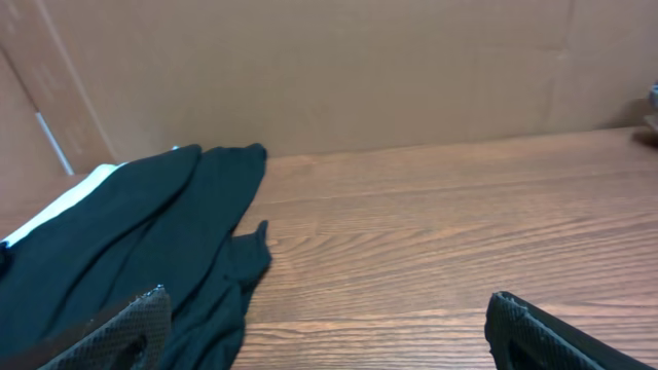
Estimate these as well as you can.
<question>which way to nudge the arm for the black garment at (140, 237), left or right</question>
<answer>left</answer>
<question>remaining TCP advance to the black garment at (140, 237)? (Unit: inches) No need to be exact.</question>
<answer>10</answer>
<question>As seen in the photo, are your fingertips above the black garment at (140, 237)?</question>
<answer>no</answer>
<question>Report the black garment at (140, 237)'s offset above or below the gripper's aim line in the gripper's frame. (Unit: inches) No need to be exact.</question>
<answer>down: 6</answer>
